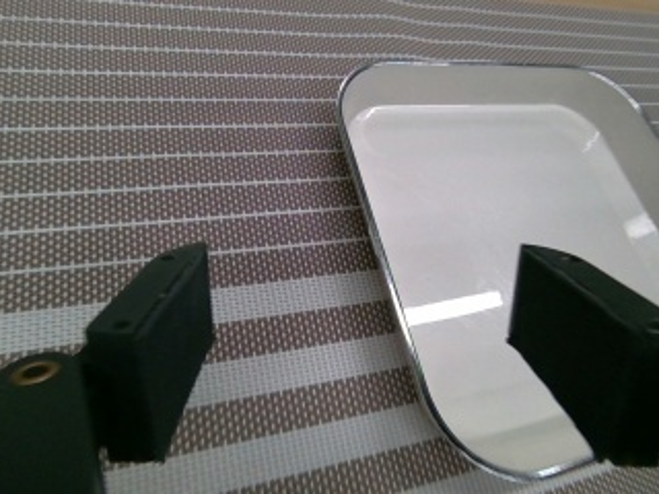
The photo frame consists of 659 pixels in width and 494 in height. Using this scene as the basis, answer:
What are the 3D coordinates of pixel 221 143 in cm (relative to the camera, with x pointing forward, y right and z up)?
(16.2, -3.9, 3.8)

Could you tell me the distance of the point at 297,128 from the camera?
17.4 cm

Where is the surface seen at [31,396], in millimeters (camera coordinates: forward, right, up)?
(60, -40, -20)

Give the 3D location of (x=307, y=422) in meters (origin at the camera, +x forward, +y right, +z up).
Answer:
(0.130, -0.006, -0.051)

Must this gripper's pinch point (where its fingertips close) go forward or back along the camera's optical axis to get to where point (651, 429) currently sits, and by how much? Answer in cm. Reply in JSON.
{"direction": "back", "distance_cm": 4.1}

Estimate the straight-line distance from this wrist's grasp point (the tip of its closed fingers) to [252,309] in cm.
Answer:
4.3

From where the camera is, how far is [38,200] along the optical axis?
13.7 cm

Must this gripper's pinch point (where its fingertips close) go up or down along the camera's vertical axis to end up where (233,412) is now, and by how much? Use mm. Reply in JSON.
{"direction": "down", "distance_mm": 39}

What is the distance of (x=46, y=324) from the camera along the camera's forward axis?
123mm

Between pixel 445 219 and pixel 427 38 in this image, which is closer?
pixel 445 219

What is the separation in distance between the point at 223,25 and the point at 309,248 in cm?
10.7

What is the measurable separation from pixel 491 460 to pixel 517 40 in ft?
0.68

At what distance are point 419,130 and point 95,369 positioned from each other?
0.516 feet

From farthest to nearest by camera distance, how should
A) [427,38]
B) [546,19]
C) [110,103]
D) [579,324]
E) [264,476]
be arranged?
[546,19] → [427,38] → [110,103] → [264,476] → [579,324]

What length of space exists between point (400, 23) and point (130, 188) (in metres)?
0.15

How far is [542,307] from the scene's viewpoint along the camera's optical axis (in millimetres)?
92

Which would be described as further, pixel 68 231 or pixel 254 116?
pixel 254 116

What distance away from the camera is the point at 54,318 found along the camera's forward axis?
0.407 feet

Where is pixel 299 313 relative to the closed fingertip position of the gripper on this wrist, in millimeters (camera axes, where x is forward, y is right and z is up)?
(29, -18, -14)

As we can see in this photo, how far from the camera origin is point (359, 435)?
0.434 feet

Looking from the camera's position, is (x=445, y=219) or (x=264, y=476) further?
(x=445, y=219)

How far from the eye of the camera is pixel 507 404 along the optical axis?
0.487 ft

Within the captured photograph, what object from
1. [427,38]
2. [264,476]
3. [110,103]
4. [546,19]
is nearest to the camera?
[264,476]

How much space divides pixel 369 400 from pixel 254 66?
0.446ft

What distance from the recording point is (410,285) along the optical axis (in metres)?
0.16

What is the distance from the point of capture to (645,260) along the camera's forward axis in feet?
0.63

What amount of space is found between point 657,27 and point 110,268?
0.34m
